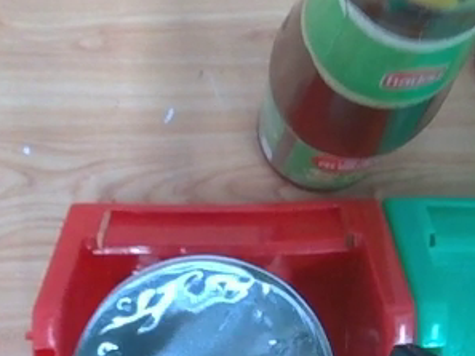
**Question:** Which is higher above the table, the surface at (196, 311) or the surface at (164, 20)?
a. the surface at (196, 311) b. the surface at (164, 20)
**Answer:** a

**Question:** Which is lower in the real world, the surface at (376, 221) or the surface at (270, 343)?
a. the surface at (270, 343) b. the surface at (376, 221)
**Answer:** b

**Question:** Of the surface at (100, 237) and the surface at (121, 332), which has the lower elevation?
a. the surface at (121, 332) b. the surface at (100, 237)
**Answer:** b

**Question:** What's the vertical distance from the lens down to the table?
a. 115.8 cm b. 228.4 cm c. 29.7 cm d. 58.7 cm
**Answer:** c

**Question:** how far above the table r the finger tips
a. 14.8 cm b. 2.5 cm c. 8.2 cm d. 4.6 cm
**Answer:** a

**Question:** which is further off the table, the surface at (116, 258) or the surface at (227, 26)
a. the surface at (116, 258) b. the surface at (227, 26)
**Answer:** a

